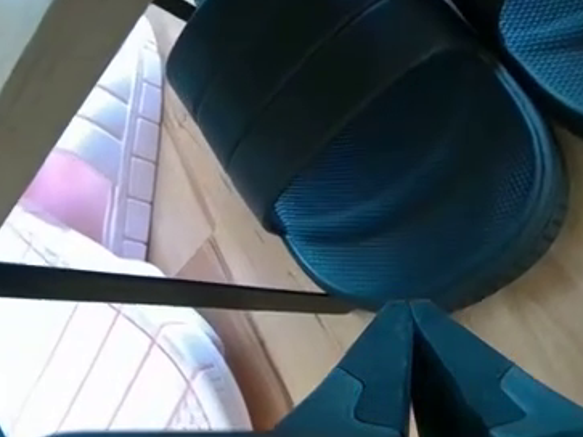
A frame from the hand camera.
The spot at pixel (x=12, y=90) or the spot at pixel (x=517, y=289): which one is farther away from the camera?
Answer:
the spot at pixel (x=517, y=289)
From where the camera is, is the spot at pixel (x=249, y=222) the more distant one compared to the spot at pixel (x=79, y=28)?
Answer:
yep
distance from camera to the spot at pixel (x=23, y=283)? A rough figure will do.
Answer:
119mm
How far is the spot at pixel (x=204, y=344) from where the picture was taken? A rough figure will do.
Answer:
237mm
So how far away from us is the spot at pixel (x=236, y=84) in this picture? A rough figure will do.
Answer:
181mm
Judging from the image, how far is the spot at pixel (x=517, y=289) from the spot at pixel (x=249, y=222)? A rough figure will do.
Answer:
141mm
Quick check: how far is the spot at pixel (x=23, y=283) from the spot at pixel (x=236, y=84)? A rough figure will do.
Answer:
94mm
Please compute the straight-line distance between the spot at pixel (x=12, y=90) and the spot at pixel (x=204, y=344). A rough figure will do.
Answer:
168mm
